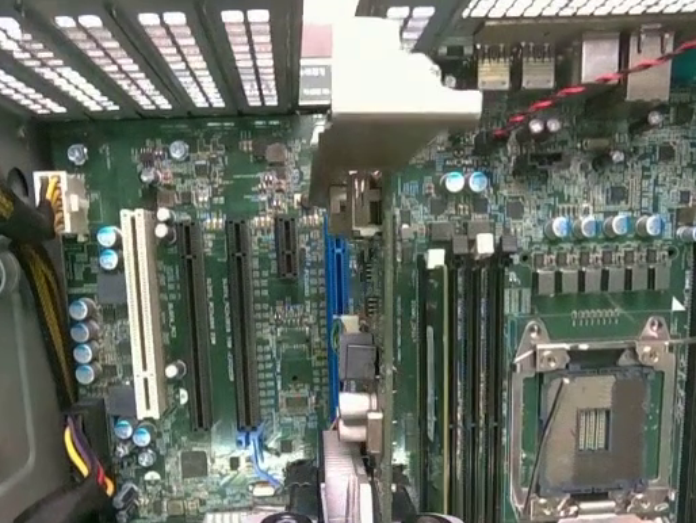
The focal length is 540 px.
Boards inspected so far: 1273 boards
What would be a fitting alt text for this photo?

The inside of a desktop computer case, showing a green circuit board with slots and a processor socket.

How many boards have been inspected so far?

1273 boards

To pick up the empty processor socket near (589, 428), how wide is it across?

0.045 meters

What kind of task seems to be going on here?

Someone or something seems to be working on the parts inside an open computer.

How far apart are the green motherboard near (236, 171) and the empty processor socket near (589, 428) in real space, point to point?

0.196 meters

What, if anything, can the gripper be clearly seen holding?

It's not clear that the gripper is holding anything, as its grip can't be made out plainly.

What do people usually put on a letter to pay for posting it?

A postage stamp

